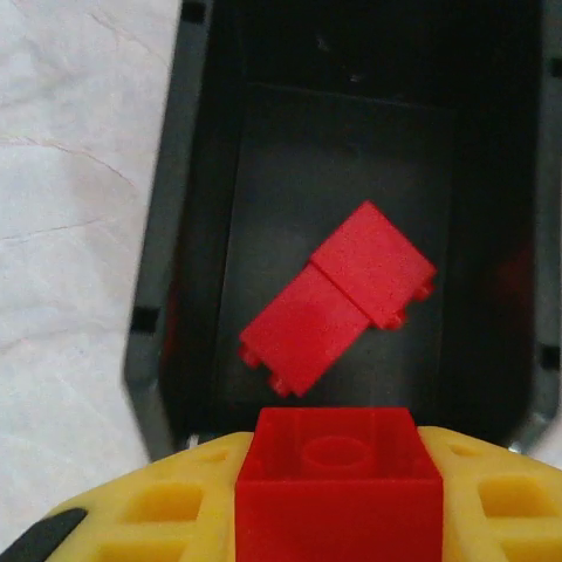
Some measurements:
The depth of the black bin at <312, 108> relative to the red lego at <337, 485>, from the camera's perspective: farther.
The vertical direction in the picture that takes the red lego at <337, 485> to the black bin at <312, 108> is up.
